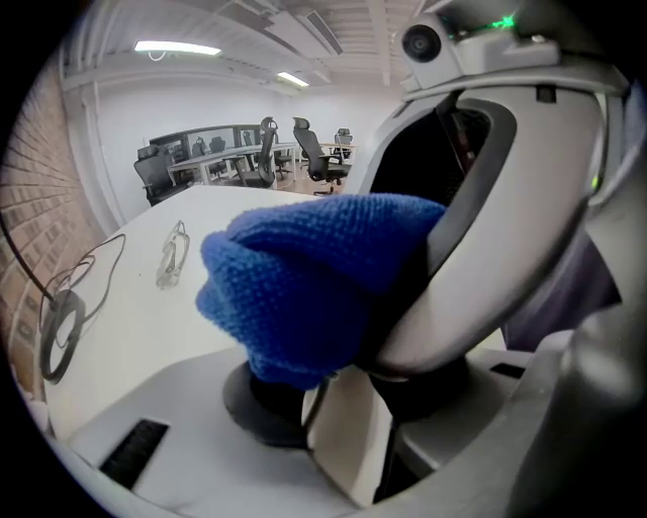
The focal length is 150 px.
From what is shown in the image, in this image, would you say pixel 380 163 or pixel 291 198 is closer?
pixel 380 163

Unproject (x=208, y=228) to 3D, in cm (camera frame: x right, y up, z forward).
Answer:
(-21.5, 4.2, 21.1)

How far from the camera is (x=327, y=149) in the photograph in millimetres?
3551

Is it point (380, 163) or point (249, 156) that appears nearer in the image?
point (380, 163)

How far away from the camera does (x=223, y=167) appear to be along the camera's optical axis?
8.384ft

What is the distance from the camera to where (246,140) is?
321.4 cm

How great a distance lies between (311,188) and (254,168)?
3.622 ft

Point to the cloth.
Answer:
(313, 283)

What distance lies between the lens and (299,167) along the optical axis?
362.1 cm

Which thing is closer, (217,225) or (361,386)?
(361,386)

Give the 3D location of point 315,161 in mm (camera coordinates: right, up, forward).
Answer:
(-254, 1150, 1733)

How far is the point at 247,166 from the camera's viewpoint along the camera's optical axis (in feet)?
6.08

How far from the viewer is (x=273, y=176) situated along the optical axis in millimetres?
1708

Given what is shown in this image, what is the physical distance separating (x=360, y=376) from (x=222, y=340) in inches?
4.31

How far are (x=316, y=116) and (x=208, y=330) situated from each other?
509.7 cm

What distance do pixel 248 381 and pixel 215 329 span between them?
9.5cm

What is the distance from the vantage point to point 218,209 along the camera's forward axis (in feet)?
0.86

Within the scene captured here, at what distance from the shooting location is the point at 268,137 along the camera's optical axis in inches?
54.98
